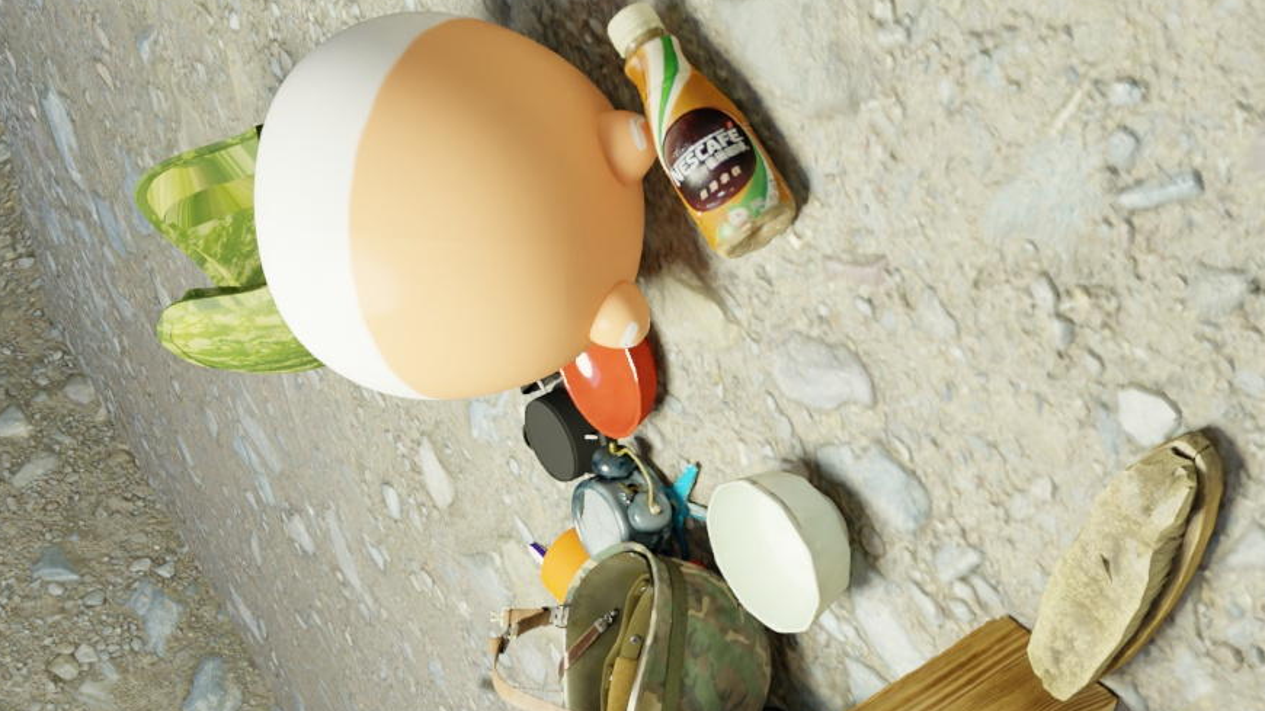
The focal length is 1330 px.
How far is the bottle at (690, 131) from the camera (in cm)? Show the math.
Edges: (619, 11), (767, 244)
True span parallel to the image plane ~ 17.2 cm
Apparent span = sqrt((767 - 619)**2 + (244 - 11)**2) = 276 px
Distance from the camera = focal length * true span / apparent span = 1330 * 17.2 / 276 = 82.9 cm
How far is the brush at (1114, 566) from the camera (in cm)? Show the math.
Edges: (1206, 436), (1050, 695)
True span parallel to the image plane ~ 16.0 cm
Apparent span = sqrt((1206 - 1050)**2 + (695 - 436)**2) = 302 px
Distance from the camera = focal length * true span / apparent span = 1330 * 16.0 / 302 = 70.5 cm
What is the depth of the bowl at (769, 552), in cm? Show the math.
Edges: (780, 471), (780, 633)
True span parallel to the image plane ~ 11.4 cm
Apparent span = 633 - 471 = 162 px
Distance from the camera = focal length * true span / apparent span = 1330 * 11.4 / 162 = 93.6 cm
